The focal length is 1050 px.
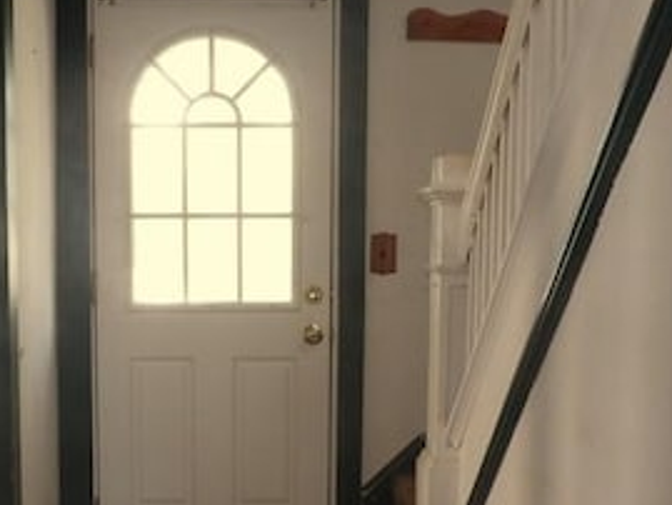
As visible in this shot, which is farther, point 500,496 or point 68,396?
point 68,396

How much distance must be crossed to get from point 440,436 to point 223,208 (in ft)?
4.40

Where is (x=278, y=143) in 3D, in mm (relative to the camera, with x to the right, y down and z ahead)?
(-213, -387, 3857)

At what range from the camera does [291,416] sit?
3851 mm

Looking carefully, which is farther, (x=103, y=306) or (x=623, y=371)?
(x=103, y=306)

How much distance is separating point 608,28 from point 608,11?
27mm

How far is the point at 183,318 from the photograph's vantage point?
3.81m

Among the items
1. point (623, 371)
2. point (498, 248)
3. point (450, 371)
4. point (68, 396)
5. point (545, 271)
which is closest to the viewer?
point (623, 371)

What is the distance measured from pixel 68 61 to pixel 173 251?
0.76 meters

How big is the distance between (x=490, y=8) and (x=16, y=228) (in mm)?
1963

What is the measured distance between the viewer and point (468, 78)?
3939 millimetres

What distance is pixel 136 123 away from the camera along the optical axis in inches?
149

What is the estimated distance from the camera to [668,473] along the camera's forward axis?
149 cm

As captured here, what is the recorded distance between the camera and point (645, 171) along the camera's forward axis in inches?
63.8

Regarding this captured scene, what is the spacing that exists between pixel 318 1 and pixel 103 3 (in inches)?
30.1

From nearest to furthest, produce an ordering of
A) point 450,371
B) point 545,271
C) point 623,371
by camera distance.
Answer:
point 623,371, point 545,271, point 450,371

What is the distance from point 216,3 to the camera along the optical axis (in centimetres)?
385

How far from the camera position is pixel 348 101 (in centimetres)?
386

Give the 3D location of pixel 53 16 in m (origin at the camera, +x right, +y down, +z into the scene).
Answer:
(-0.99, -0.82, 3.69)

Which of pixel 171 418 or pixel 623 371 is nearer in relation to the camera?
pixel 623 371

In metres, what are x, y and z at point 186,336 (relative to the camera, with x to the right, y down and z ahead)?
(-0.55, 0.31, 3.81)

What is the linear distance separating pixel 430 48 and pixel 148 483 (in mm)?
1890

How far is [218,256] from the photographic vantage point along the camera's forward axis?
383 centimetres
